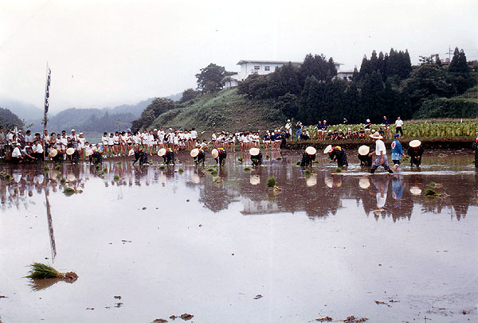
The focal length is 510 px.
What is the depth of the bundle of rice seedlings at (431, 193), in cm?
1232.8
